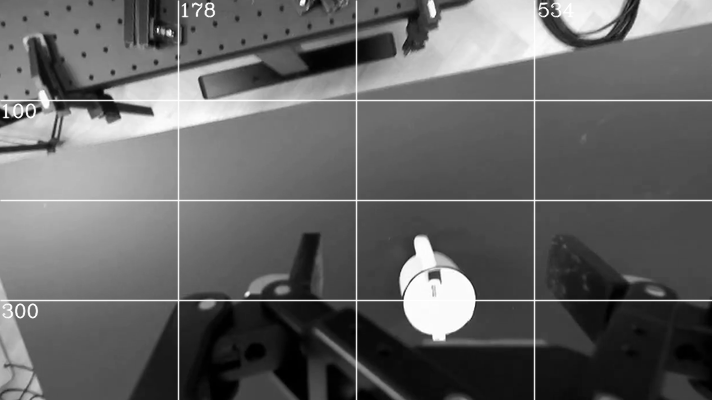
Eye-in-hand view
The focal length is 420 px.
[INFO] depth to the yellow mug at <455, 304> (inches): 21.9
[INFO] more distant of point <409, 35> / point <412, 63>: point <412, 63>
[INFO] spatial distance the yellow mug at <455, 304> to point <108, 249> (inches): 19.5
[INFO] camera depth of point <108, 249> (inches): 24.1
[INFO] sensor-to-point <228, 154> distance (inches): 23.3
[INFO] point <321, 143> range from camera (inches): 23.2
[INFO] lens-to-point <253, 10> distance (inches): 22.6
